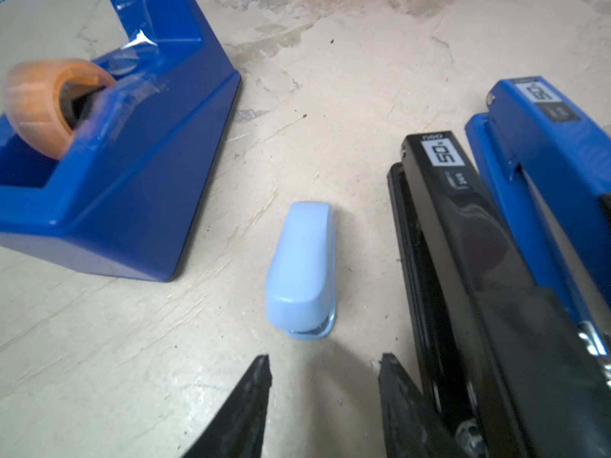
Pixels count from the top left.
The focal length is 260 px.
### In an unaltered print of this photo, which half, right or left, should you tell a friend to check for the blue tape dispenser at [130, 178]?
left

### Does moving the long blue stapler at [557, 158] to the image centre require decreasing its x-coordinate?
yes

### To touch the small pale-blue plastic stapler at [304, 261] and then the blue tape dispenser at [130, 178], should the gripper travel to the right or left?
left

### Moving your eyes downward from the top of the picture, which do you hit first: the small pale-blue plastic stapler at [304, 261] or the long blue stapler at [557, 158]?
the long blue stapler

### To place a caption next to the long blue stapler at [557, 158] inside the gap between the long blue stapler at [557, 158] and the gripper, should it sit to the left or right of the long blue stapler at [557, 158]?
left

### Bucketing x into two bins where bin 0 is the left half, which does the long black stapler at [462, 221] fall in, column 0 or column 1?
column 1

